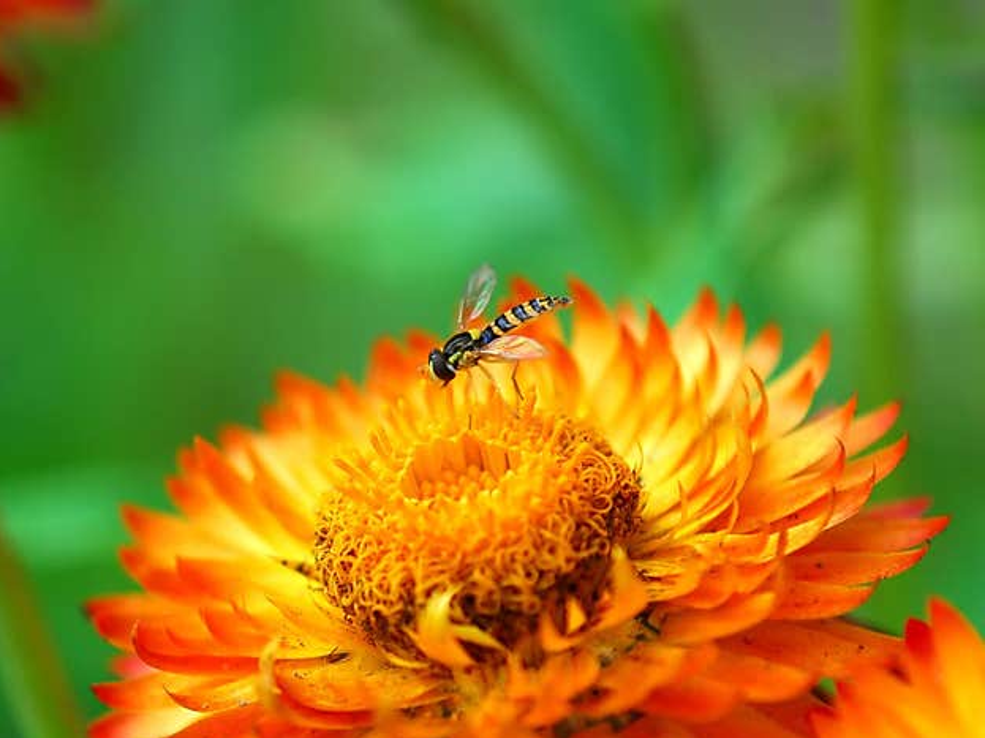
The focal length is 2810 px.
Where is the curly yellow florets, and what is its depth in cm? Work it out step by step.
Pixel: (476, 523)
Opposite edges: (315, 558), (641, 489)
Size in pixels = sqrt((641 - 315)**2 + (558 - 489)**2) = 333 px
Real size ~ 1.9 cm
Distance from the camera = focal length * real size / size in pixels = 2810 * 1.9 / 333 = 16.0 cm
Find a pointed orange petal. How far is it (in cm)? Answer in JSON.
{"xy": [816, 645], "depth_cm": 15.1}
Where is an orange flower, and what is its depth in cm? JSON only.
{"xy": [501, 631], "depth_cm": 15.9}
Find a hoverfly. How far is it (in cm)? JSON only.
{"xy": [489, 334], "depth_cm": 17.0}
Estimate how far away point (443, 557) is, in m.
0.16
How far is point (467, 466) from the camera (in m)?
0.17
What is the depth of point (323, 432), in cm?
17.6
